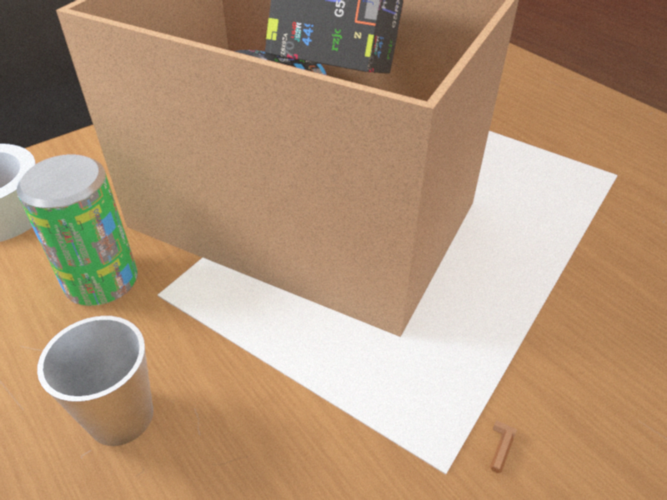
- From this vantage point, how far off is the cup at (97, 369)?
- The camera is separated from the cup at (97, 369) by 436mm.
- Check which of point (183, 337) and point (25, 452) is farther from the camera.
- Of the two, point (183, 337) and point (25, 452), the farther is point (183, 337).
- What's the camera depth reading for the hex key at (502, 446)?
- The hex key at (502, 446) has a depth from the camera of 422mm.
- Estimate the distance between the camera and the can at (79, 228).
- The distance between the camera and the can at (79, 228) comes out to 458mm.
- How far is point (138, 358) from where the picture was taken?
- The camera sees point (138, 358) at a depth of 389mm.
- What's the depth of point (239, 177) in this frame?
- Along the camera's viewing axis, point (239, 177) is 464mm out.
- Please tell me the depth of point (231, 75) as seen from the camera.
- From where the picture was taken, point (231, 75) is about 401mm away.
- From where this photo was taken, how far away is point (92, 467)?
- The depth at point (92, 467) is 417mm.
